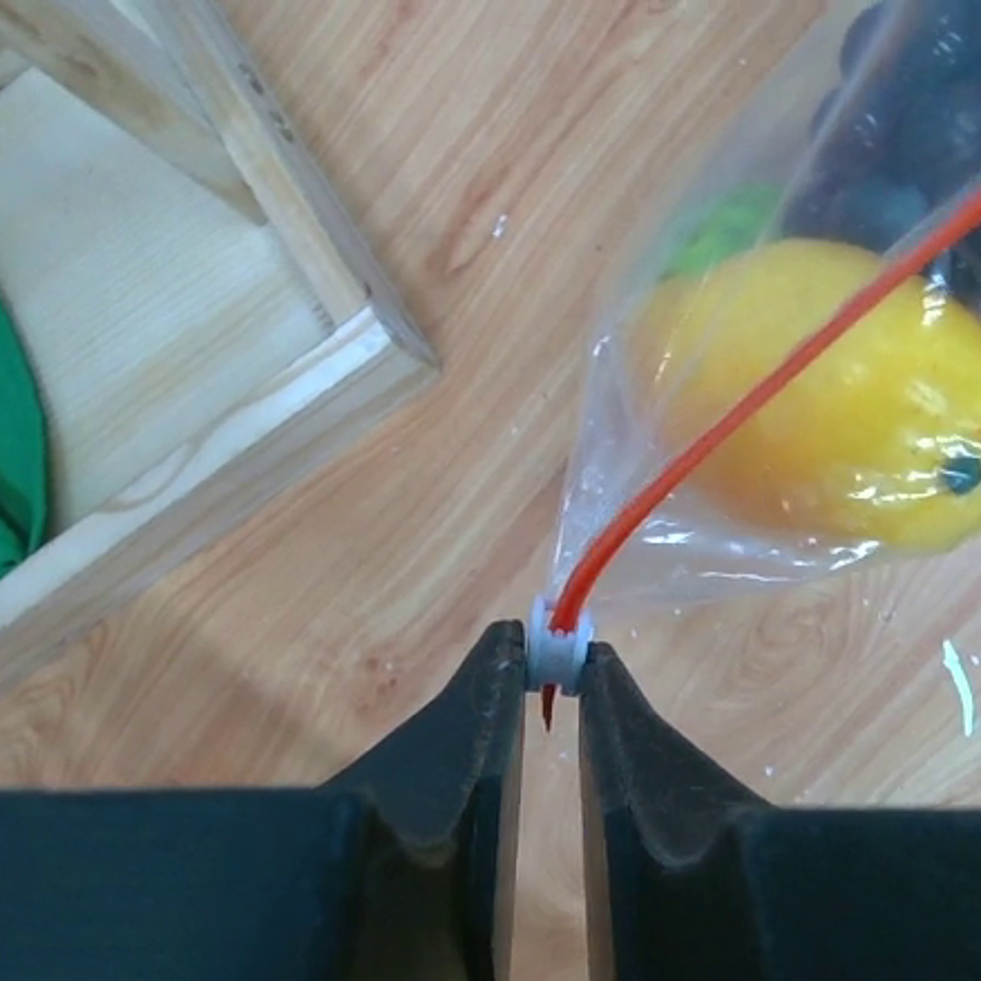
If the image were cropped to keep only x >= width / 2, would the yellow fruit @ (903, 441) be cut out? no
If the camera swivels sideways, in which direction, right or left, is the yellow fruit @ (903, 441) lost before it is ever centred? left
